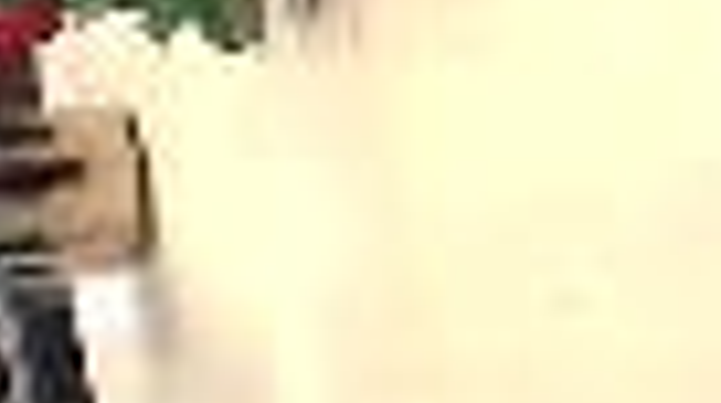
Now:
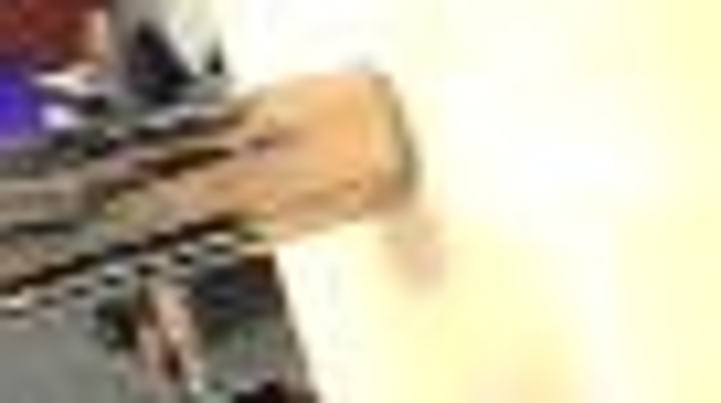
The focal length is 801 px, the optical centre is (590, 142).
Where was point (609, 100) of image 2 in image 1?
[289, 138]
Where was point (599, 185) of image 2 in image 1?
[283, 242]
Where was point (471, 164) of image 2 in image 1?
[193, 219]
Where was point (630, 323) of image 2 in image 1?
out of view
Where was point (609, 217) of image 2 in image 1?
[293, 281]
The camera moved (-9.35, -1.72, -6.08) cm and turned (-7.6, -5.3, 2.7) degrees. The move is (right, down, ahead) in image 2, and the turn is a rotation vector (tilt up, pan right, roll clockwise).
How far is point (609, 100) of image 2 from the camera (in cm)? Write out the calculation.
Same point in image 1: (289, 138)
Lens distortion: too large to triangulate
Estimated depth ≈ 35.4 cm
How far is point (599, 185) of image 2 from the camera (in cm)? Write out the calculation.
Same point in image 1: (283, 242)
Lens distortion: too large to triangulate
Estimated depth ≈ 37.2 cm
